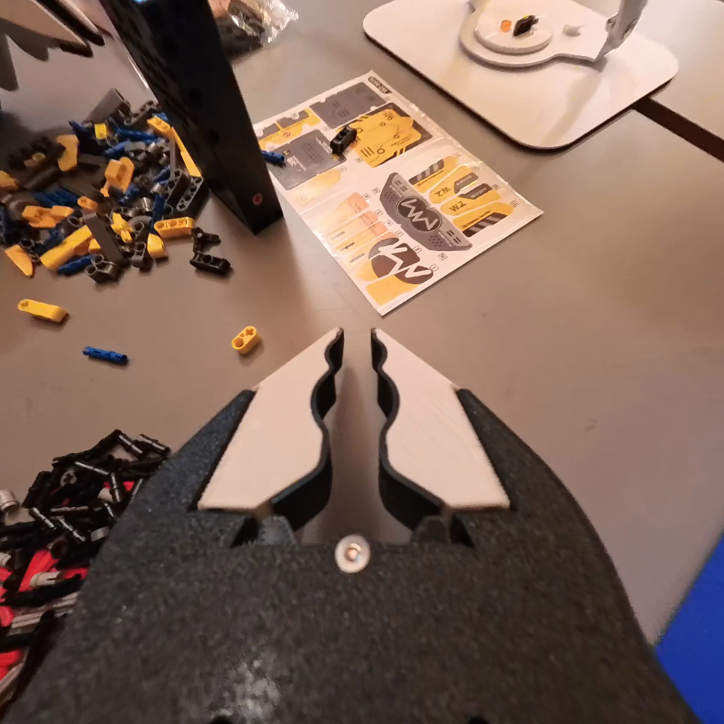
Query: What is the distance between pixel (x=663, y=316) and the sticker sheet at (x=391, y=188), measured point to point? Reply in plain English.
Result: The segment joining pixel (x=663, y=316) and the sticker sheet at (x=391, y=188) has a length of 17.9 cm.
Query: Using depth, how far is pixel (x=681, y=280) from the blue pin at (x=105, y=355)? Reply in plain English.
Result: The vector from pixel (x=681, y=280) to the blue pin at (x=105, y=355) has a length of 32.8 cm.
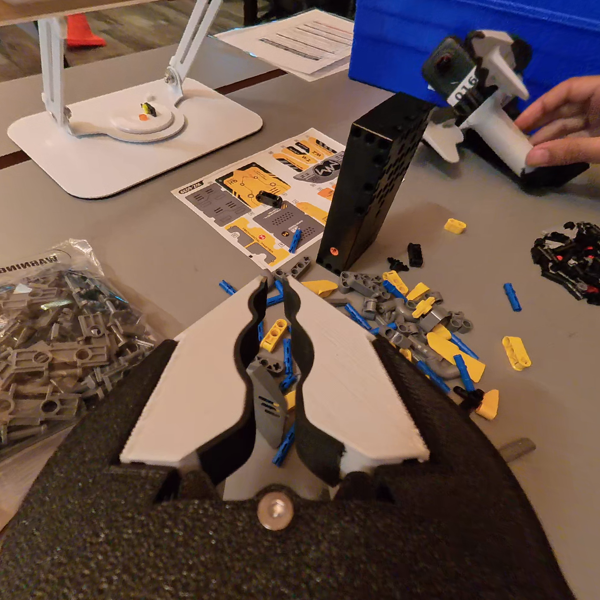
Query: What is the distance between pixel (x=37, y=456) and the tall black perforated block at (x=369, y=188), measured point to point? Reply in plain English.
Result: The segment joining pixel (x=37, y=456) and the tall black perforated block at (x=369, y=188) has a length of 21.7 cm.
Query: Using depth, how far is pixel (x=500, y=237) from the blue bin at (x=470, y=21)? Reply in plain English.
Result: The vector from pixel (x=500, y=237) to the blue bin at (x=470, y=21) has a length of 24.8 cm.
